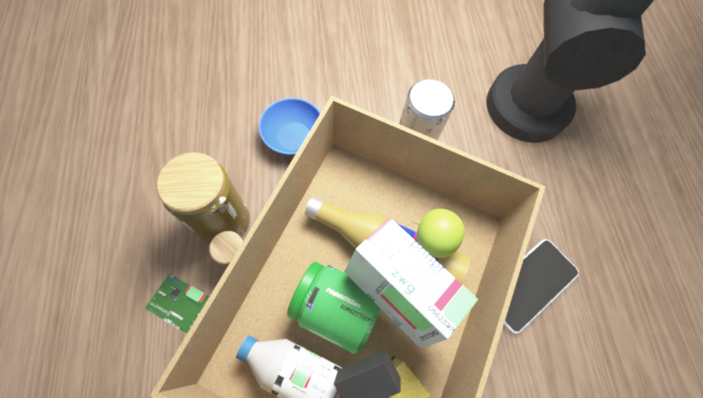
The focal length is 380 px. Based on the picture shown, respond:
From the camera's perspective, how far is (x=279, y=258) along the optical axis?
0.55 metres

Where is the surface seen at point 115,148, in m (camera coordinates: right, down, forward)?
(-0.373, -0.079, 0.606)

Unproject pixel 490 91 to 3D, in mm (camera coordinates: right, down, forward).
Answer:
(237, -183, 655)

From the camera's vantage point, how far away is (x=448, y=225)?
456mm

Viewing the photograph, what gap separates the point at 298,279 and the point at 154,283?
0.20 m

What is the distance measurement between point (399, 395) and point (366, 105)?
1.454ft

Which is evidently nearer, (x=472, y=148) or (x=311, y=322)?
(x=311, y=322)

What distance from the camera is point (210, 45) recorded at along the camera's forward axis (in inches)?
27.21

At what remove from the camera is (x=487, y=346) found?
417 mm

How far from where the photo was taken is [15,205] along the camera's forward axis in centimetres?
56.5

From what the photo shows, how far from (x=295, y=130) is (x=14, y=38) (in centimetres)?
53.3

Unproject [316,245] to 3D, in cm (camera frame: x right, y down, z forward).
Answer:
(-5.1, 6.8, 56.0)

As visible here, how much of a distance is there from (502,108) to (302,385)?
50.8 centimetres

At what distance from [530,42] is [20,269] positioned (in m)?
0.91

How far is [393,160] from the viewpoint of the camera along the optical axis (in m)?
0.58

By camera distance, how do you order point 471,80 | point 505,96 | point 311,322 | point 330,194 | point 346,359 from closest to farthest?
point 311,322
point 346,359
point 330,194
point 505,96
point 471,80

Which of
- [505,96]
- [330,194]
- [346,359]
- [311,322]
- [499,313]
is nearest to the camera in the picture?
[499,313]

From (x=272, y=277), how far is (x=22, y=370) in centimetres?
32.8

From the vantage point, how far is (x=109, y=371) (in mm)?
490

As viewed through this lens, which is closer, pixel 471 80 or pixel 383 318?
pixel 383 318

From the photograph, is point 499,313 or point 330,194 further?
point 330,194

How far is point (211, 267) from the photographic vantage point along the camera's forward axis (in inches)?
21.44

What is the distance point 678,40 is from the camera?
2.453ft
